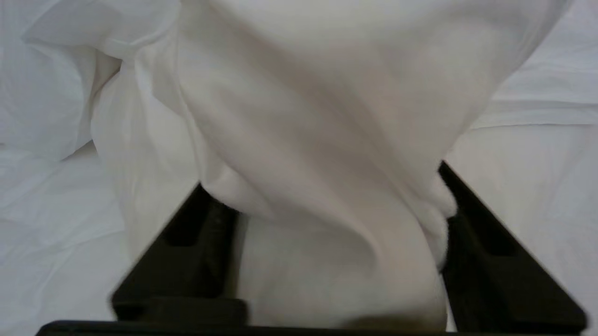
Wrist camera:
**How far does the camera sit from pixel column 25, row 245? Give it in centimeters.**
Around 34.8 cm.

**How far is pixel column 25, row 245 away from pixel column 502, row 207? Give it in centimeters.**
Around 48.7 cm.

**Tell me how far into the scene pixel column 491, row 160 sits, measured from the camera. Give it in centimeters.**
Around 25.7 cm.

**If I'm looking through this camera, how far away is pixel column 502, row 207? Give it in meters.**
Around 0.237 m.

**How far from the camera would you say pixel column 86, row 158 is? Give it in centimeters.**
Around 41.8 cm.

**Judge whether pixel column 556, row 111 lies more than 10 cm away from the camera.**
Yes.

